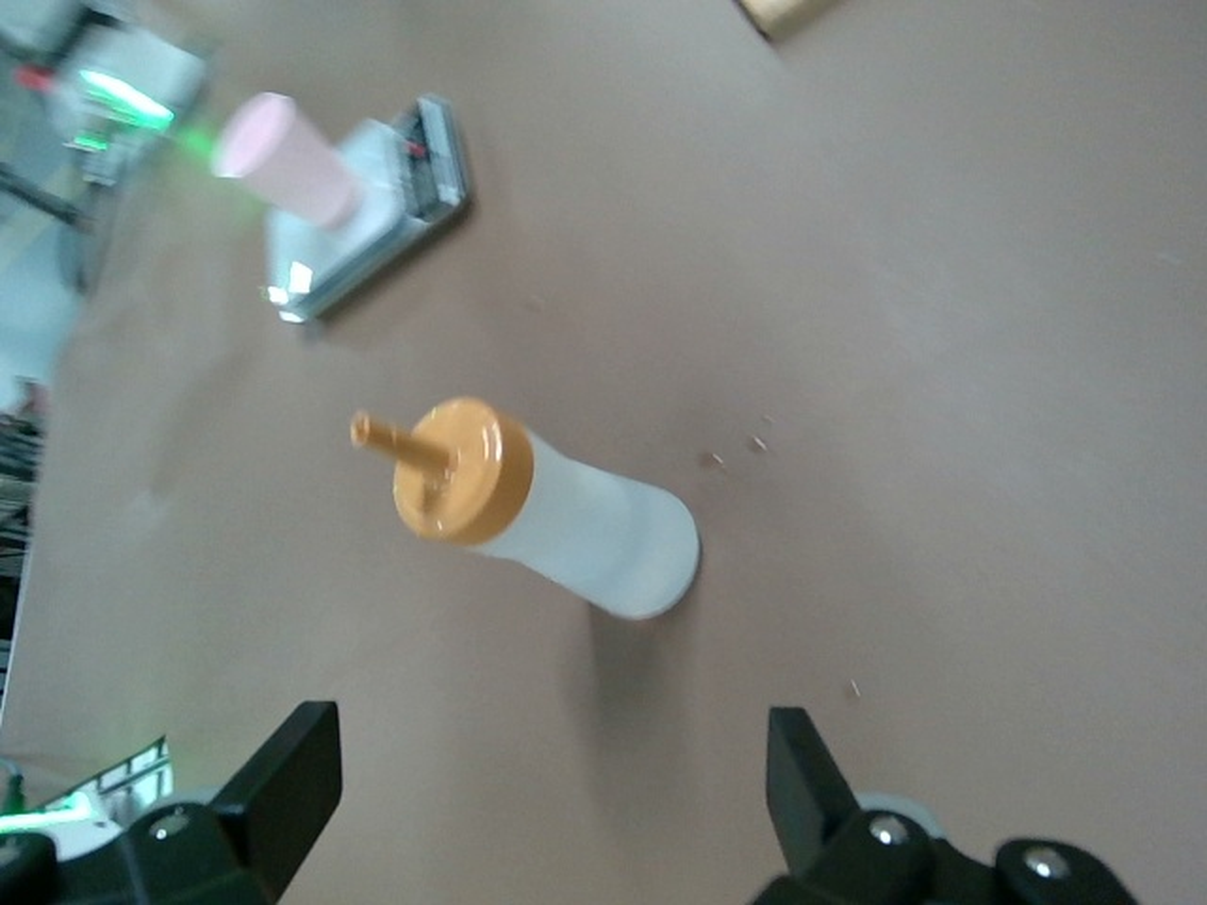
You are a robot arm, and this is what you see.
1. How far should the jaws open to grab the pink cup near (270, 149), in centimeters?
6.6 cm
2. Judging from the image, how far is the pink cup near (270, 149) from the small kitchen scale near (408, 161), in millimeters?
117 mm
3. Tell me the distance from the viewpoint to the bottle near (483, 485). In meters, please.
0.248 m
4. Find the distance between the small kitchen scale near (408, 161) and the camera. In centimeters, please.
62.0 cm
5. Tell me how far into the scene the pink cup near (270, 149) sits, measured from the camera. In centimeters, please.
53.8 cm
